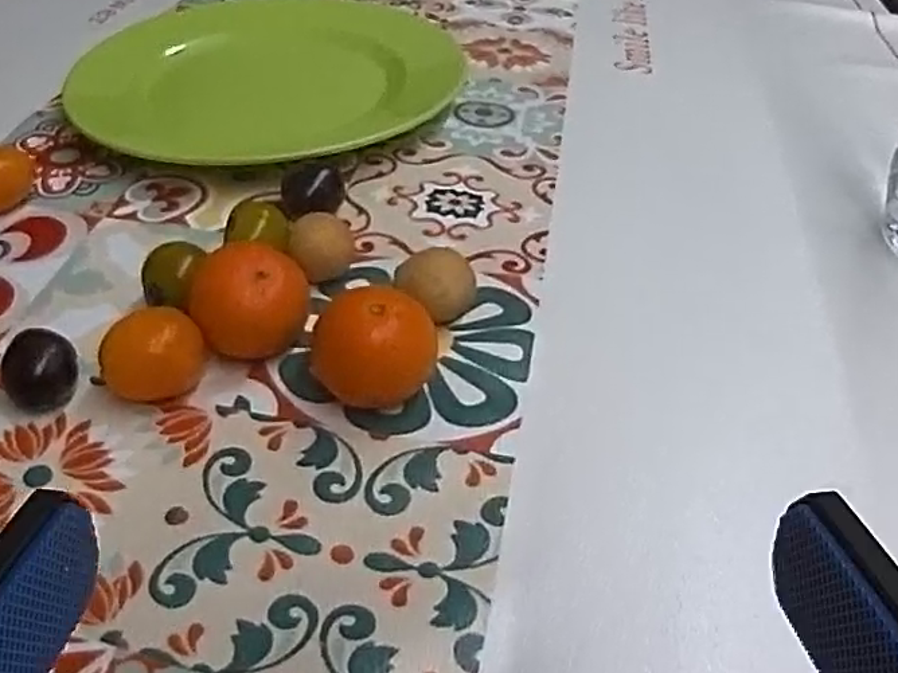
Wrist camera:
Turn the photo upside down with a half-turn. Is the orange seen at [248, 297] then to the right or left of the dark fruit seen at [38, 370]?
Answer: left
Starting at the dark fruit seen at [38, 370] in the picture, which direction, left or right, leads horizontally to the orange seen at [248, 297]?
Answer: right
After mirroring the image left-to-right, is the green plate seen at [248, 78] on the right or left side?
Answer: right
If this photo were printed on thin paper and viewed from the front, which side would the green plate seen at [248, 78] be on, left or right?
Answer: left
